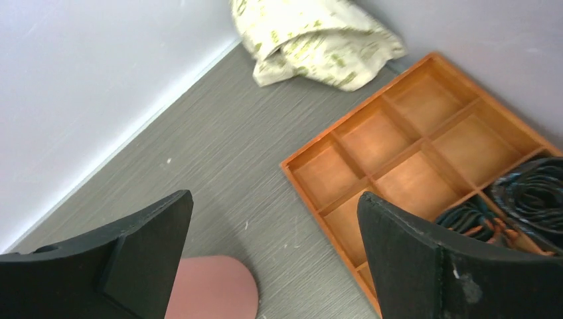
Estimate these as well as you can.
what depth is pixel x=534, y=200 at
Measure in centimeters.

30.4 cm

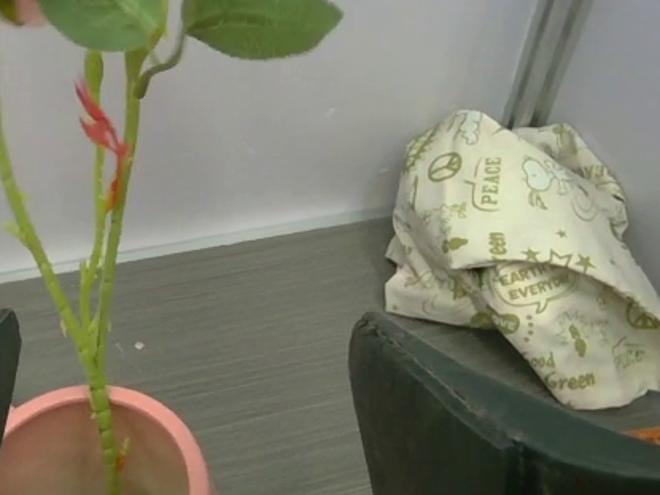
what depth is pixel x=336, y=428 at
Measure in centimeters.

55.3 cm

